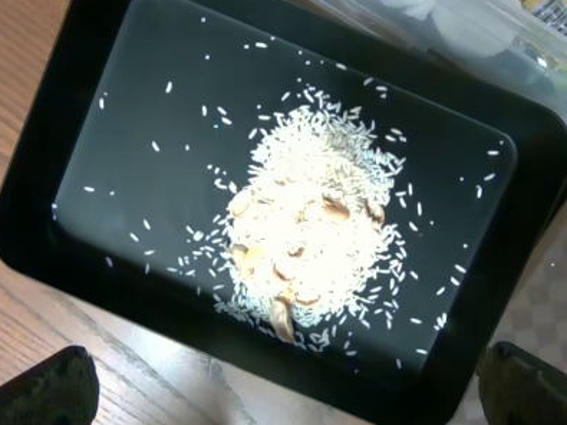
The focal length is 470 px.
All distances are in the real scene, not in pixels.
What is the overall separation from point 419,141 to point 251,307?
142mm

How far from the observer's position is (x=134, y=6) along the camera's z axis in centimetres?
27.6

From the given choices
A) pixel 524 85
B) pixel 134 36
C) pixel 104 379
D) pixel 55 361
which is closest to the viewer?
pixel 55 361

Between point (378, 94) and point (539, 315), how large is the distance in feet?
0.54

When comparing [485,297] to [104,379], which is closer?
[485,297]

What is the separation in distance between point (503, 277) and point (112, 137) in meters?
0.24

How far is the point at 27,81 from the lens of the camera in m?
0.29

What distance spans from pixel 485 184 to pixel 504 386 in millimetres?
210

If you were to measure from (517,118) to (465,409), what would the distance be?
0.18m

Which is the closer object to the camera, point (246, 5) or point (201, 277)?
point (246, 5)

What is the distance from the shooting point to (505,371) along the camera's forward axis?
0.285ft

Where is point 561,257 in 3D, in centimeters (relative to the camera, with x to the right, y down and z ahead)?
(16.7, 2.7, 27.8)

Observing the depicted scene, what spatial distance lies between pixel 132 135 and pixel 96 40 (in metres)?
0.06

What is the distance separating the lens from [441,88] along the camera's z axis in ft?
0.85

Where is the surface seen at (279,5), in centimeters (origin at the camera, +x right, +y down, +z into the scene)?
(-0.2, -11.2, 25.0)

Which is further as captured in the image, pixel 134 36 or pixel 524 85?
pixel 134 36

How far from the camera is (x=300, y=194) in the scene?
27.6 cm

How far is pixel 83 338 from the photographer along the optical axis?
296 millimetres

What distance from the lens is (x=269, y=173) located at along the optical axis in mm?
277

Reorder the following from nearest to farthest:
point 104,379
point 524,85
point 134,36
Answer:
point 524,85 < point 134,36 < point 104,379

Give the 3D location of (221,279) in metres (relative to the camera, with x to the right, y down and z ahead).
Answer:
(-0.038, 0.041, 0.286)

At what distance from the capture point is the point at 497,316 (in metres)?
0.25

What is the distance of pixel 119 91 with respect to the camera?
0.920ft
